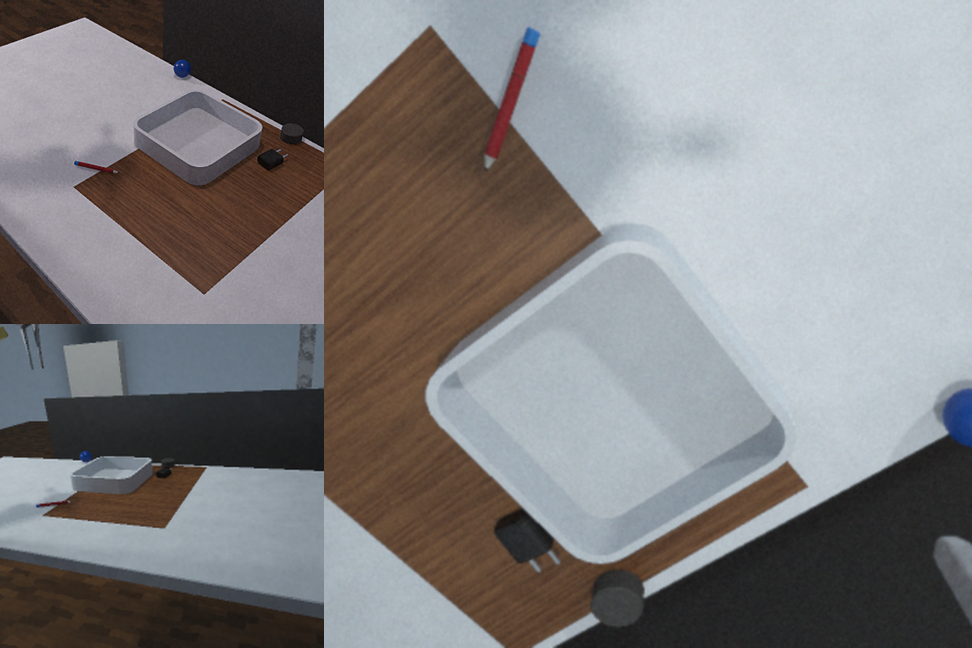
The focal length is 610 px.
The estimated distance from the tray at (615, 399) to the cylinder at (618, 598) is 18.3 cm.
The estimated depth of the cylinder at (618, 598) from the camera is 51.9 cm.
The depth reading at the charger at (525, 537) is 49.9 cm.
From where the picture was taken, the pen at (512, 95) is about 38.2 cm away.
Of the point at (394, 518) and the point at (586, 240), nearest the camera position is the point at (586, 240).
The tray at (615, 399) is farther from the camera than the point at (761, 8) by 10.2 cm.
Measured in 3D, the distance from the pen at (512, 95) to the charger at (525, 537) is 33.6 cm.
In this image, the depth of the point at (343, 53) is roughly 38.5 cm.
